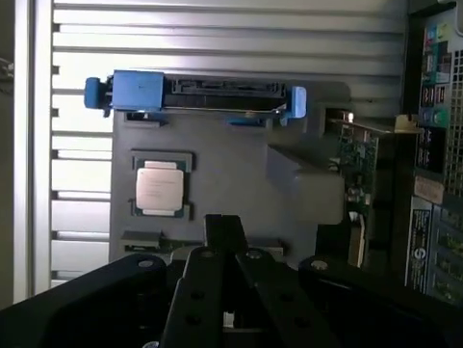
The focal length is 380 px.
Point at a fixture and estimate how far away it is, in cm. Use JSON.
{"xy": [239, 165], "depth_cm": 35.1}
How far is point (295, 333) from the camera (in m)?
0.073
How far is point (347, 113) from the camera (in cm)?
29.7
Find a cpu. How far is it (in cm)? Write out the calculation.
Location: (158, 187)
Edge pixels: (136, 188), (183, 188)
Apparent size = 183 - 136 = 47 px
Real size ≈ 4.2 cm
Distance from the camera = focal length · real size / apparent size = 380 · 4.2 / 47 = 34.0 cm
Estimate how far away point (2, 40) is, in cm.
116.0
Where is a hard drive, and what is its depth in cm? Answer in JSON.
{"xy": [191, 93], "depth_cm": 20.2}
